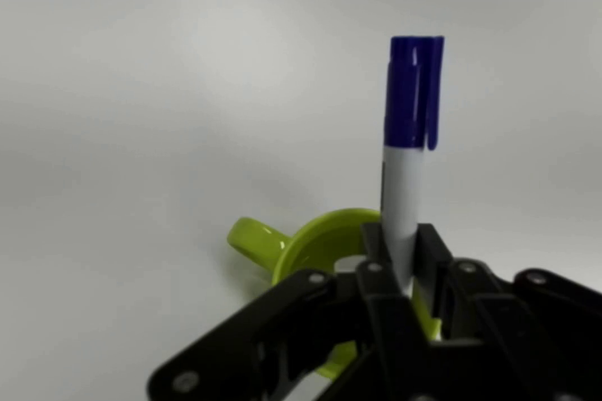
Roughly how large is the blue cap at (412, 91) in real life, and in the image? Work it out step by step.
Real size: about 3.6 cm
Endpoints: (409, 147), (416, 36)
Apparent size = sqrt((416 - 409)^2 + (147 - 36)^2) = 111 px
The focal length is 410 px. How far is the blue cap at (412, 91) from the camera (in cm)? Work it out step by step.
Distance from the camera = focal length * real size / apparent size = 410 * 3.6 / 111 = 13.3 cm
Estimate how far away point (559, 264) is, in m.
0.312
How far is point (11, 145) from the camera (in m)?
0.306
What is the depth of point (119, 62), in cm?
32.8
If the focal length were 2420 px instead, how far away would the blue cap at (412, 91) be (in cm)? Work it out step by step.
Distance from the camera = focal length * real size / apparent size = 2420 * 3.6 / 111 = 78.5 cm
